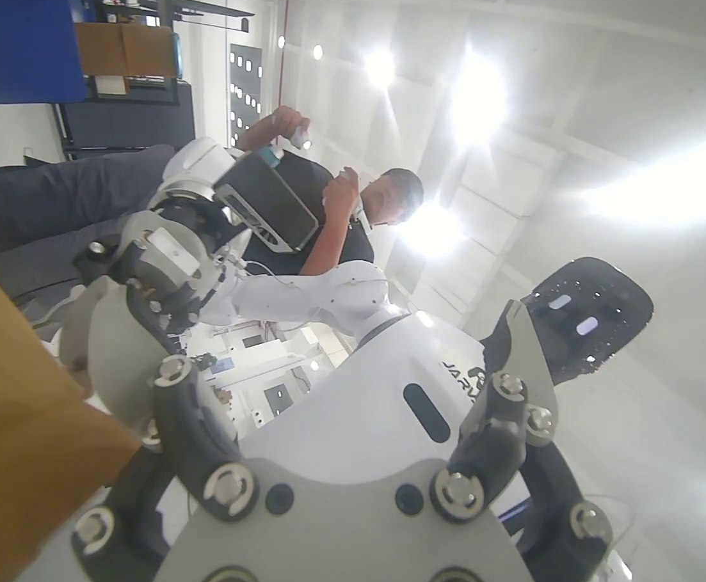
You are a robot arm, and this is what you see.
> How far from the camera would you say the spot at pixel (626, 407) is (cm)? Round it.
roughly 324 centimetres
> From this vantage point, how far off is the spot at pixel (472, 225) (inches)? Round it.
roughly 168 inches
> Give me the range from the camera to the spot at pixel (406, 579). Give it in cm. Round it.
roughly 5 centimetres
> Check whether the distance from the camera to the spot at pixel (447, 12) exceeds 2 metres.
yes
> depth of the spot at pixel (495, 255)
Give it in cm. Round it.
roughly 405 centimetres
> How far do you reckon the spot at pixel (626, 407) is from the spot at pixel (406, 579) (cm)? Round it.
roughly 455 centimetres
